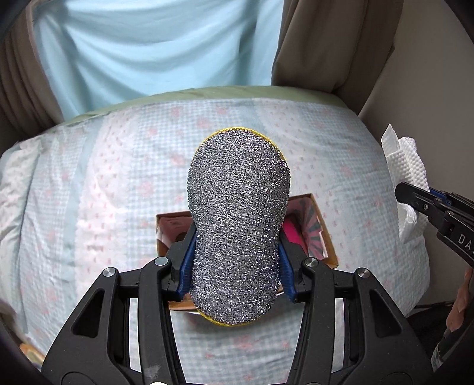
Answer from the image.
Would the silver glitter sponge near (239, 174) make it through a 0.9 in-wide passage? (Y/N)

N.

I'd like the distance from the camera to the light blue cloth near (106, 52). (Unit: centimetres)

Approx. 53.1 cm.

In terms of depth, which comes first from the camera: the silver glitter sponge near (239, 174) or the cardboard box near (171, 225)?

The silver glitter sponge.

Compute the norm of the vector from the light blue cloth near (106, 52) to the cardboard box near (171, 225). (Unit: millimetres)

Approx. 879 mm.

